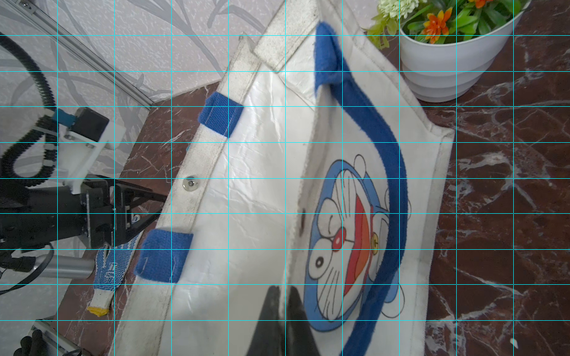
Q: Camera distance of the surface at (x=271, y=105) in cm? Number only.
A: 21.5
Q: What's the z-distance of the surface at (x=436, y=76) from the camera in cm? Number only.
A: 29.3
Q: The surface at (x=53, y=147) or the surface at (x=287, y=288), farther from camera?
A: surface at (x=53, y=147)
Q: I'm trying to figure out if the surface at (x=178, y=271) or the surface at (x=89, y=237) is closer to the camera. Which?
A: surface at (x=178, y=271)
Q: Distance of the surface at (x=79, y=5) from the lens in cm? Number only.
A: 54.4
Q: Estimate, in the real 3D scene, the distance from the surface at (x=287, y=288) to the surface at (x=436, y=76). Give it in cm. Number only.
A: 34.4
